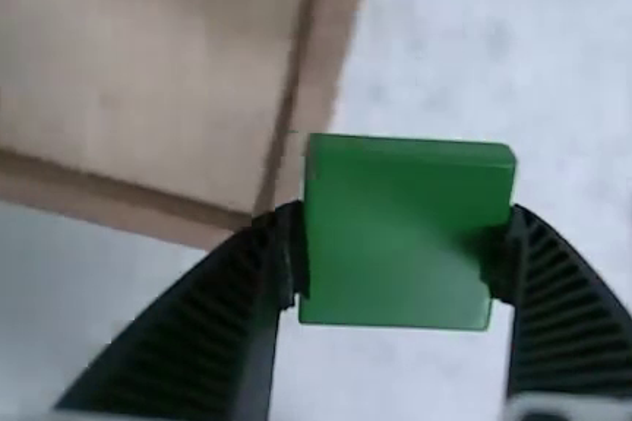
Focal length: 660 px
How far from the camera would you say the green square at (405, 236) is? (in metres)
approximately 0.121 m
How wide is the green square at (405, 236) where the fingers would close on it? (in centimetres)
approximately 3.2 cm
